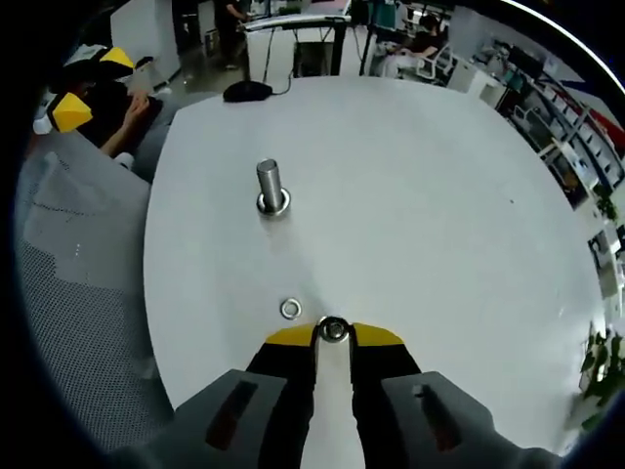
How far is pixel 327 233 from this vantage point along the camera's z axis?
214 millimetres

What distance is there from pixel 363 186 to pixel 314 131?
129 mm

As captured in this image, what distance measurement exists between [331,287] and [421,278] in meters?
0.096

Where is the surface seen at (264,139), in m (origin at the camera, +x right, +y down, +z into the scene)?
(-0.096, -0.141, 0.280)

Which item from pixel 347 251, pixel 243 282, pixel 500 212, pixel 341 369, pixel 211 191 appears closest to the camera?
pixel 341 369

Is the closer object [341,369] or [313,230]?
[341,369]

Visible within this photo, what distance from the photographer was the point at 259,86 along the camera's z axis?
33.1 cm

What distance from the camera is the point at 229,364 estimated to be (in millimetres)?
143

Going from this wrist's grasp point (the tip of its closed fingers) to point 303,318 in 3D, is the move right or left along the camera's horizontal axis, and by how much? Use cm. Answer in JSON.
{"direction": "left", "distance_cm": 3.3}

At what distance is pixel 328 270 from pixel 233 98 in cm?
39.5

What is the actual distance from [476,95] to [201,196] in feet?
12.606

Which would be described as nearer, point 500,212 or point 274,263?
point 274,263

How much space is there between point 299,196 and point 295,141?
10.6 cm

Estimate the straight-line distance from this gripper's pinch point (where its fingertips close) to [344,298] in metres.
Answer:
0.056

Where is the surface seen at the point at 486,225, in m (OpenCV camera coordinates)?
(0.239, -0.011, 0.243)

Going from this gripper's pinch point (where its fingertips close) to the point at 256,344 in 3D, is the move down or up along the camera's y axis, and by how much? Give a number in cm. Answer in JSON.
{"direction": "down", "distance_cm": 4.4}

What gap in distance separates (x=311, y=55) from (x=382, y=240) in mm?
2489

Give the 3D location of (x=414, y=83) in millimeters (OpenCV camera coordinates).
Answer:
(282, -483, 496)

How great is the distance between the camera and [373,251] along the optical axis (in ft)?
0.684

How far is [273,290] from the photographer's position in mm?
181

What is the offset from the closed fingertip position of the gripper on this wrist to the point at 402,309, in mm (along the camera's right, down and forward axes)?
(62, 19, 54)

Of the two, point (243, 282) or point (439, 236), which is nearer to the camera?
point (243, 282)

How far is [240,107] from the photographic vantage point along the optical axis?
328 millimetres

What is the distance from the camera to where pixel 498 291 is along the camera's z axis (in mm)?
194

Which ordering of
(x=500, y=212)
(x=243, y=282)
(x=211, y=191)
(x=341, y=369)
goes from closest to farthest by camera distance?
1. (x=341, y=369)
2. (x=243, y=282)
3. (x=211, y=191)
4. (x=500, y=212)

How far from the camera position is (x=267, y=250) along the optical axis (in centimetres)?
19.9

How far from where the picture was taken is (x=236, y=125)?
0.297 m
